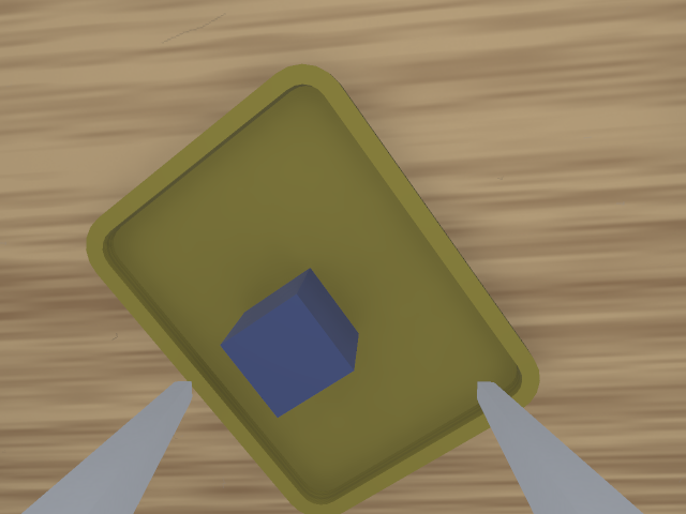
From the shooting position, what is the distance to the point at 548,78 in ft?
0.53

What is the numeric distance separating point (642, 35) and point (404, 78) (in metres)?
0.07

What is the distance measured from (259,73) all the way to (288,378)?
0.09 metres

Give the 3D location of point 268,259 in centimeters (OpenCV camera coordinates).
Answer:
(-2.5, 0.1, 17.9)

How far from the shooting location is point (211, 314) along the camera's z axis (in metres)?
0.18

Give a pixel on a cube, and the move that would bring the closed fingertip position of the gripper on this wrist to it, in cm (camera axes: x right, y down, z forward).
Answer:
(293, 344), offset (-1.3, -0.3, 4.2)

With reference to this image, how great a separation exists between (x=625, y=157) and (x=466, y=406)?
96 millimetres

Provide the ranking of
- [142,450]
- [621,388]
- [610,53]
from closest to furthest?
[142,450] → [610,53] → [621,388]

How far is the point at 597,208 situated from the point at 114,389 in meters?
0.18

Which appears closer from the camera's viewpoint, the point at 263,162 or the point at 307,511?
the point at 263,162

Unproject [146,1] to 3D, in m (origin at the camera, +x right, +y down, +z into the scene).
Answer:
(-0.060, -0.078, 0.165)

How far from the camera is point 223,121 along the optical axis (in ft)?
0.53

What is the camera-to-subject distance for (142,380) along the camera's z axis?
0.646ft

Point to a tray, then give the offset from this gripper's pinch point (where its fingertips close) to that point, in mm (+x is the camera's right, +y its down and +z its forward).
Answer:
(367, 251), offset (10, -30, 62)

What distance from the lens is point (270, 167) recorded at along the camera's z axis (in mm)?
171

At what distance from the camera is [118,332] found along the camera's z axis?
0.19 metres

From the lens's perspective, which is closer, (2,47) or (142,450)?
(142,450)

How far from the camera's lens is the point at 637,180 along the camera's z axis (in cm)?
16.6

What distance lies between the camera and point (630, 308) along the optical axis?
0.578 ft
